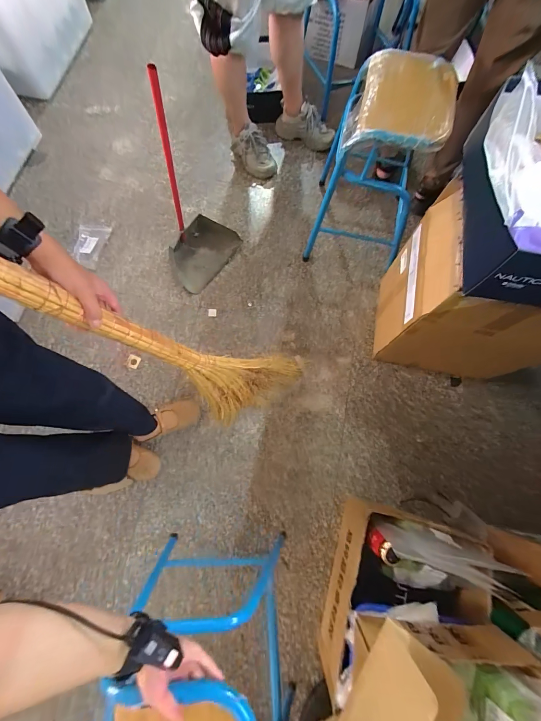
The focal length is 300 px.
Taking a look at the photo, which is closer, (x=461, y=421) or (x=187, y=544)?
(x=187, y=544)

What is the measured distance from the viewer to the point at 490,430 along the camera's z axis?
1.03m

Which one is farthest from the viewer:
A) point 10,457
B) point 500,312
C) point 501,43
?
point 501,43

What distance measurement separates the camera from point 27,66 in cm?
143.2

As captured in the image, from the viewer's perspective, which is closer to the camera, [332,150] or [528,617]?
[528,617]

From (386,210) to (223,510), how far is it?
1.29 metres

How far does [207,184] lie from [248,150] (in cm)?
21.9

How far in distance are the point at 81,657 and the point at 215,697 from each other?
9.26 inches

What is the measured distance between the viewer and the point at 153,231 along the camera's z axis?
1203mm

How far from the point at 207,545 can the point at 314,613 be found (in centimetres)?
37.6

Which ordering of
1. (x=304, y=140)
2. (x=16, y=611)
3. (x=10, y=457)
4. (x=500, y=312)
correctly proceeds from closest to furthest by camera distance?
(x=16, y=611), (x=10, y=457), (x=500, y=312), (x=304, y=140)

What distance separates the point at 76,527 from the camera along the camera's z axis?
937 millimetres

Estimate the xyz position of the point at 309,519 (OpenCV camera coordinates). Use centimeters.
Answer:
(12.4, 50.2, 94.2)

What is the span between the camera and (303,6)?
810mm

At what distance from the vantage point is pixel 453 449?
3.315 feet

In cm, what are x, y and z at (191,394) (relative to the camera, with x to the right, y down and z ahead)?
(-27.5, 11.9, 103.8)

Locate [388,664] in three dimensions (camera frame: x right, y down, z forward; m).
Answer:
(0.204, 0.525, 0.515)

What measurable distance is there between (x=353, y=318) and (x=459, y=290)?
538 mm

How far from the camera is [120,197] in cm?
129.6

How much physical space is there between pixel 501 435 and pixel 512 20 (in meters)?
1.16

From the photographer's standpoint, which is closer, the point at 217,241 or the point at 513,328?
the point at 513,328

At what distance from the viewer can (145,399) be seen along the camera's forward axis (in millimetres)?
1036

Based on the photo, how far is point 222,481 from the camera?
38.12 inches
